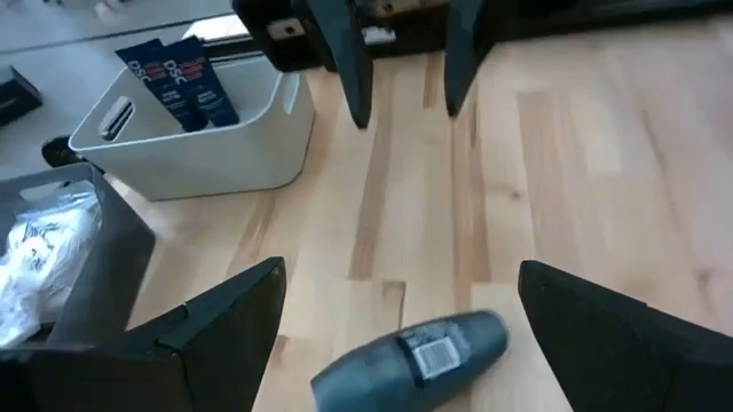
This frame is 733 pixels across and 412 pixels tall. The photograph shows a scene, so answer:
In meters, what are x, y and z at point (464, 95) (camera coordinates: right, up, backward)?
(0.042, 0.051, -0.164)

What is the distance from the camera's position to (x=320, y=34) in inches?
7.51

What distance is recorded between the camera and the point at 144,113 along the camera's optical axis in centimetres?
39.4

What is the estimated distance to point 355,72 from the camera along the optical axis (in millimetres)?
180

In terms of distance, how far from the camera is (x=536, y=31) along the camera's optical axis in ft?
1.249

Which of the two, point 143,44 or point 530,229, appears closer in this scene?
point 530,229

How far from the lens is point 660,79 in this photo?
31.6cm

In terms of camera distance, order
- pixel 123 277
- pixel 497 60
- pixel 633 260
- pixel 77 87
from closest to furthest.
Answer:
pixel 633 260
pixel 123 277
pixel 497 60
pixel 77 87

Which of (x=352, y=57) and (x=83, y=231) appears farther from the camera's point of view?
(x=83, y=231)

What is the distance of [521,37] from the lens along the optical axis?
388mm

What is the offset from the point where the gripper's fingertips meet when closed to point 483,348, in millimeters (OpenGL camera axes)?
(52, -57, -92)

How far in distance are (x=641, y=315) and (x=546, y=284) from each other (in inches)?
0.92

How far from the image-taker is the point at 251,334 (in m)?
0.084

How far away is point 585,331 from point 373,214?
0.741 ft

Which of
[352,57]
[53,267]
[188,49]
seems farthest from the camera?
[188,49]

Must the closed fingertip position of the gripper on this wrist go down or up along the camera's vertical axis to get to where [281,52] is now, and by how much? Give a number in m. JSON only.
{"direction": "up", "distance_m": 0.119}

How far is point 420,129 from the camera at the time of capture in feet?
1.132

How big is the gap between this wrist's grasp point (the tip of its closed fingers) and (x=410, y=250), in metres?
0.164

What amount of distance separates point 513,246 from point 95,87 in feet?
10.058

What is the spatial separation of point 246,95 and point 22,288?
253 millimetres

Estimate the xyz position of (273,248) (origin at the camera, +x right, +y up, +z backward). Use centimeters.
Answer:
(-7.8, -3.2, -30.1)

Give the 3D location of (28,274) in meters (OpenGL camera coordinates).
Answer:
(-0.238, -0.045, -0.255)

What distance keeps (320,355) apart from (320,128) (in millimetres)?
226

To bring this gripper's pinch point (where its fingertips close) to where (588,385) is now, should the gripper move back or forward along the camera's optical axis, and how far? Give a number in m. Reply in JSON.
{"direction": "back", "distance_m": 0.031}

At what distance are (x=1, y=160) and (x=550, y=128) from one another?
2.985 metres

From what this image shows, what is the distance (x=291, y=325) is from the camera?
0.844 feet

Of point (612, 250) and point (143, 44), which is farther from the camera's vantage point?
point (143, 44)
